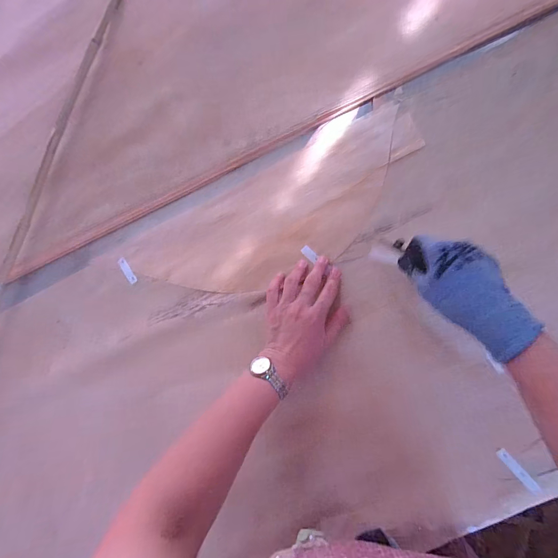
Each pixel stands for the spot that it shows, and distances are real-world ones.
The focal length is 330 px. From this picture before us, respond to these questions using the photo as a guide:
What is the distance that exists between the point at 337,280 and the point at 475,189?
0.224 meters

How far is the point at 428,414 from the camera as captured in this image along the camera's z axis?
1.514 feet

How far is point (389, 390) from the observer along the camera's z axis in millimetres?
464

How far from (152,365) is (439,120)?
1.813 ft

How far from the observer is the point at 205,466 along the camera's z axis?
32.7cm

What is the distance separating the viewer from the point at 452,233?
0.449 metres

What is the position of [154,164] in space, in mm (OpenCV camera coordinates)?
(-199, -184, 520)

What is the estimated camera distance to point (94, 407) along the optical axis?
518 mm

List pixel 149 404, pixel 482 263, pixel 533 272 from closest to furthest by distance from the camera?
pixel 482 263
pixel 533 272
pixel 149 404

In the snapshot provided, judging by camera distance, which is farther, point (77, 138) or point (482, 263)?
point (77, 138)

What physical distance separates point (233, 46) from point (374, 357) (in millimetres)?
526

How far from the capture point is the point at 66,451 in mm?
518

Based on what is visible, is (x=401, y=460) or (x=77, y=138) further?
(x=77, y=138)

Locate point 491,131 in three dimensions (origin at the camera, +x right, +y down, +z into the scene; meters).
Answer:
(0.291, -0.202, 0.445)

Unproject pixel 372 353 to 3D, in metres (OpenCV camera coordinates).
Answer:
(0.132, 0.105, 0.457)

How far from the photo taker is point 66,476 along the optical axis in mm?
517

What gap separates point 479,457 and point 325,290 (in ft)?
1.031

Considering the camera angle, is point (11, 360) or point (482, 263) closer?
point (482, 263)

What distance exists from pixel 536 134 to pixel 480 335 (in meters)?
0.306

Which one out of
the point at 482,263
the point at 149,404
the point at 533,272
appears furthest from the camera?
the point at 149,404

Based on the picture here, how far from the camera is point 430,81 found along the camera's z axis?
1.515 feet

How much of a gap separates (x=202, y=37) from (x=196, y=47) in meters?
0.021

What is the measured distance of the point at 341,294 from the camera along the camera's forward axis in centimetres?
46.4
